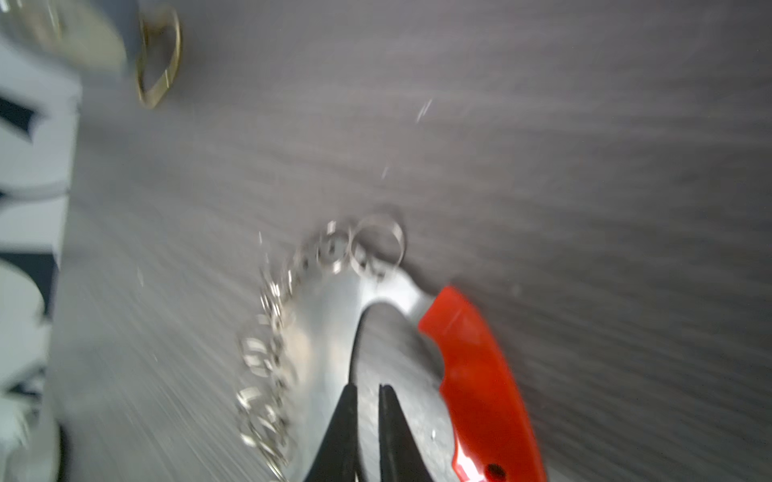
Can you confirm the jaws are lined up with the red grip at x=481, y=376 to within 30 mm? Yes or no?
No
